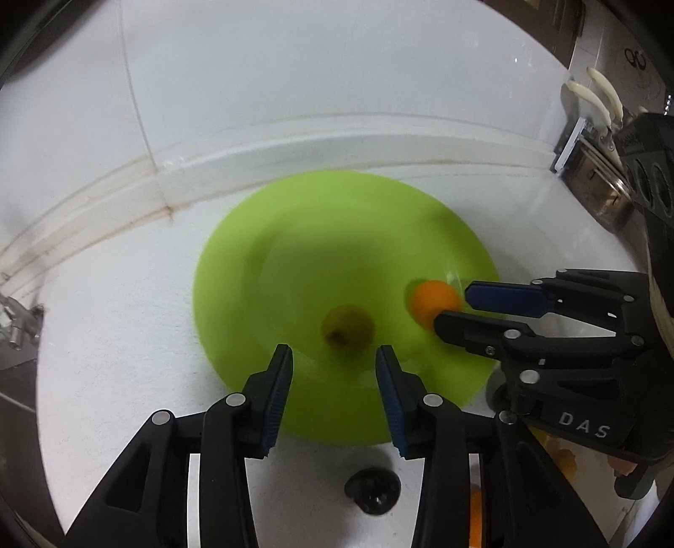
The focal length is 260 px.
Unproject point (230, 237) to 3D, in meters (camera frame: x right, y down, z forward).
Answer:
(-0.069, -0.032, 0.160)

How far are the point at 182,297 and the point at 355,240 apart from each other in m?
0.130

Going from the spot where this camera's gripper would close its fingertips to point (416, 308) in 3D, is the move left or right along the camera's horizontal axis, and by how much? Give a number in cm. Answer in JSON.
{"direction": "right", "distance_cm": 5.1}

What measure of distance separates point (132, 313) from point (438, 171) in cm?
33.7

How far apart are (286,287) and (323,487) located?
0.118m

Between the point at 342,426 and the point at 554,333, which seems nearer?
the point at 342,426

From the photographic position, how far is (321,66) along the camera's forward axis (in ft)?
0.512

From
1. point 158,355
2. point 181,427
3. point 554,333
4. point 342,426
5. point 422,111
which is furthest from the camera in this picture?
point 422,111

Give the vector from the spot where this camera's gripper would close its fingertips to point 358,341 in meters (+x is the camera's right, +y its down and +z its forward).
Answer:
(0.014, -0.004, 0.010)

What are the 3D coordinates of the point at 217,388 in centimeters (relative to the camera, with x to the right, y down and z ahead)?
(-6.5, 5.8, 12.6)

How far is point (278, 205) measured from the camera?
18.2 cm

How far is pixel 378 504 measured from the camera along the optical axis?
0.294ft

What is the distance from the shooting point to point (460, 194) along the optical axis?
0.249 m

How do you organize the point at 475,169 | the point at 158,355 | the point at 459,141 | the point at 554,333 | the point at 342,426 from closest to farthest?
the point at 342,426
the point at 158,355
the point at 554,333
the point at 459,141
the point at 475,169

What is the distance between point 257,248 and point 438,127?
0.250 meters

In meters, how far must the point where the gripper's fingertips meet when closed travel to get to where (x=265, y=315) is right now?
0.044

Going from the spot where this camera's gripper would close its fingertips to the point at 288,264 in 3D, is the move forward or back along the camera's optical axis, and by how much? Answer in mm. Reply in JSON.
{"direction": "forward", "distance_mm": 38}

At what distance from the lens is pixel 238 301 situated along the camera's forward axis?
0.460 ft

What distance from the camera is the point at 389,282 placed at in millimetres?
170

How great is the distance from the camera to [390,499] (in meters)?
0.091

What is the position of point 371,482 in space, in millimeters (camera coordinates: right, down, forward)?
(18, 95, 98)

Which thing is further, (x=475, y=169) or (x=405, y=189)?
(x=475, y=169)

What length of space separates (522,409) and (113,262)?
291 mm

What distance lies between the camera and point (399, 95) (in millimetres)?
201

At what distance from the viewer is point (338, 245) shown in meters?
0.183

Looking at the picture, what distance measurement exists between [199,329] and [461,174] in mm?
324
